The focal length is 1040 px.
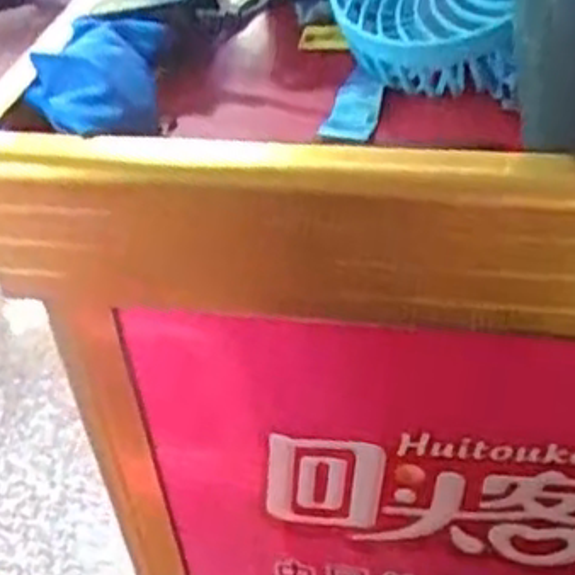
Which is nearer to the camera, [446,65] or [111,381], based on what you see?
[446,65]

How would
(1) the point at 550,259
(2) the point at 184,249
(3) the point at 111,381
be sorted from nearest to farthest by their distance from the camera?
(1) the point at 550,259 < (2) the point at 184,249 < (3) the point at 111,381

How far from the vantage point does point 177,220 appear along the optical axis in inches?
15.14

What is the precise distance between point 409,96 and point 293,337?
0.755 ft

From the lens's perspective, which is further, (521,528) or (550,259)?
(521,528)

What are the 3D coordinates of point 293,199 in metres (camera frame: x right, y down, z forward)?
(0.002, -0.030, 0.364)

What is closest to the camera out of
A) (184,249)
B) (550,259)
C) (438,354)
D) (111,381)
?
(550,259)

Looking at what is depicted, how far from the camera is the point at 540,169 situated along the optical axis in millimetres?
346

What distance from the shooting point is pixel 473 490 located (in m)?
0.46

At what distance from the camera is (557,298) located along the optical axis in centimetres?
36.4

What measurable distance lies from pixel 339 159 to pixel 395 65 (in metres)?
0.08

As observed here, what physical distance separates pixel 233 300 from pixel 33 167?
0.09m

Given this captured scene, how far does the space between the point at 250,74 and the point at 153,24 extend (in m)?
0.05

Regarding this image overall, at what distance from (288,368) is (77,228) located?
270 millimetres

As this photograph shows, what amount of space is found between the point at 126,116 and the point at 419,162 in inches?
4.48

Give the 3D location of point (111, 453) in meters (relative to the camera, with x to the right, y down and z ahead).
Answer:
(-0.084, 0.080, 0.497)

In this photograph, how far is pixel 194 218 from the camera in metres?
0.38

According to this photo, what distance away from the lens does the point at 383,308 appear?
1.265 ft

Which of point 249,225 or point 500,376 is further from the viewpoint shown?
point 500,376

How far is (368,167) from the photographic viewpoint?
1.181 feet

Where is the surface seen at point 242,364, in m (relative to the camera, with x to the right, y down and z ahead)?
(-0.029, 0.050, 0.666)

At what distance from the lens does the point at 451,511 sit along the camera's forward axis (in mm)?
471

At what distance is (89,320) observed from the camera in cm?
43.7
